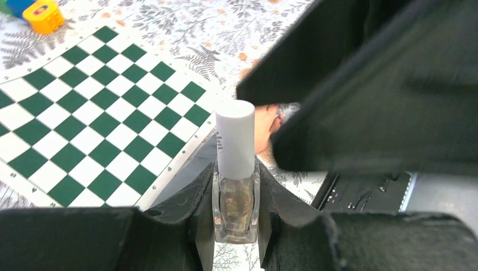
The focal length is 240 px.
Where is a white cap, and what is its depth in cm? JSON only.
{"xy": [234, 110], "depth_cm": 9.1}
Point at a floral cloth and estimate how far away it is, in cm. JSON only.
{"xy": [218, 34], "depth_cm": 54.8}
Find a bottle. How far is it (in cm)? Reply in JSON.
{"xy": [236, 177], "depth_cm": 10.2}
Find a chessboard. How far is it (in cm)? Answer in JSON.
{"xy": [106, 119], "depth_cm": 41.2}
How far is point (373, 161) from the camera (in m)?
0.06
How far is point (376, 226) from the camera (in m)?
0.03
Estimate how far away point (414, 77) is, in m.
0.05
